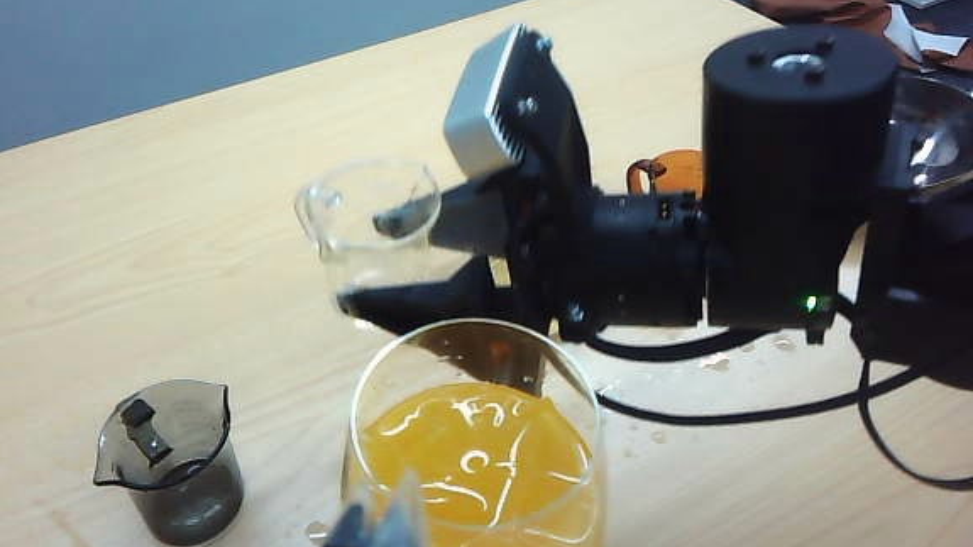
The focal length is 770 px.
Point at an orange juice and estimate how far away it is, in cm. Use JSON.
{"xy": [496, 459], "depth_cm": 22.1}
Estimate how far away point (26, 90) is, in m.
1.631
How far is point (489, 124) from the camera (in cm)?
26.0
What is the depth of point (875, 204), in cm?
26.7
